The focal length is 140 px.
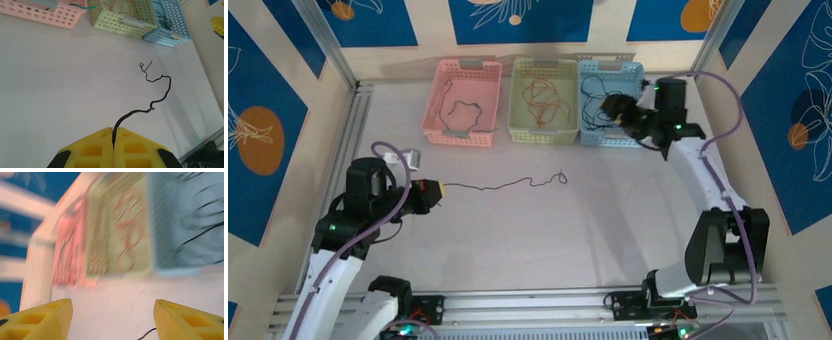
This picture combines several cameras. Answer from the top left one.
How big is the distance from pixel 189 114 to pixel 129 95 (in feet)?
0.980

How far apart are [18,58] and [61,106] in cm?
13.2

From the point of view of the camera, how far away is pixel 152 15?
1.528 feet

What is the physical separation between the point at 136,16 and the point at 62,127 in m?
0.465

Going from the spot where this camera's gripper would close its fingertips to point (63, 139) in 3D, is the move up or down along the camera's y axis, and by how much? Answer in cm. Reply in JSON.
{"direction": "down", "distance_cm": 7.8}

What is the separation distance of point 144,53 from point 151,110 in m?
0.205

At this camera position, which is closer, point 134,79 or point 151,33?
point 134,79

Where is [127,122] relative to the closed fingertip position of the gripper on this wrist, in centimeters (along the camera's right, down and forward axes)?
(3.9, 6.8, 27.6)

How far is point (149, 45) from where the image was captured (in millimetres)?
530

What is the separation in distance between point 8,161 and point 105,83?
248 mm

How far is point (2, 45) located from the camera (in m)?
0.271

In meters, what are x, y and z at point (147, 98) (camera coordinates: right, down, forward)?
(0.111, 0.048, 0.436)

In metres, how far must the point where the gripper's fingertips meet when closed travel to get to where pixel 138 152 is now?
0.024

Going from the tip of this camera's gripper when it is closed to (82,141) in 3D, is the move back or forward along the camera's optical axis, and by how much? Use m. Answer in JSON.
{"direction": "back", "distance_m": 0.020}

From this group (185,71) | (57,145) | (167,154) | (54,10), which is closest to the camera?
(167,154)

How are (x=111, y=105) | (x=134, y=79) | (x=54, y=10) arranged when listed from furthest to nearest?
(x=134, y=79) > (x=111, y=105) > (x=54, y=10)

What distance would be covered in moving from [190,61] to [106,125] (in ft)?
1.868

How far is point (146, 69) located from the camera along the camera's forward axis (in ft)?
1.577

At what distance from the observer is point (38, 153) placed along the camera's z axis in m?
0.247

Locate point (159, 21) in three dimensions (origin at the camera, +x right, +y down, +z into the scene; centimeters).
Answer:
(21.2, -27.9, 60.8)

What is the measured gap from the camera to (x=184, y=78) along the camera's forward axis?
0.596 meters

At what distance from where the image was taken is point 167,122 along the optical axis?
17.77 inches

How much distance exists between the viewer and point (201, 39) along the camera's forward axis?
29.81 inches

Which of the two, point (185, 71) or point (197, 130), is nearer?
point (197, 130)

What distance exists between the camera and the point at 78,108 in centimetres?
31.3

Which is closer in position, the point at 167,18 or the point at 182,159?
the point at 182,159

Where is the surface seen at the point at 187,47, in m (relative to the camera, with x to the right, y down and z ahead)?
(0.388, -0.186, 0.705)
